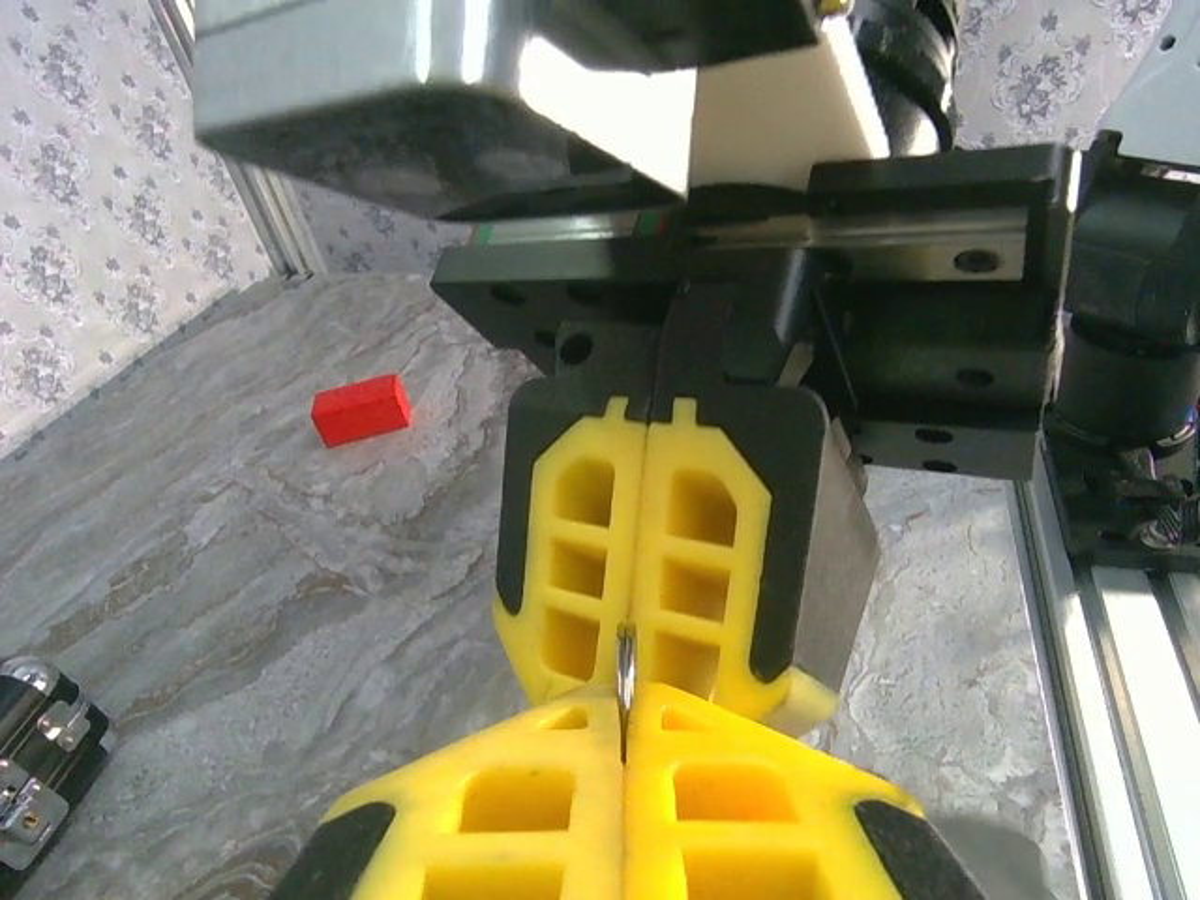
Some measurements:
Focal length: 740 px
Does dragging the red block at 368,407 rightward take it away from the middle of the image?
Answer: no
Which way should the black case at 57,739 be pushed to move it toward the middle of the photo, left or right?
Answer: right
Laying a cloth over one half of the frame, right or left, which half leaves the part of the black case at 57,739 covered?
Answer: left
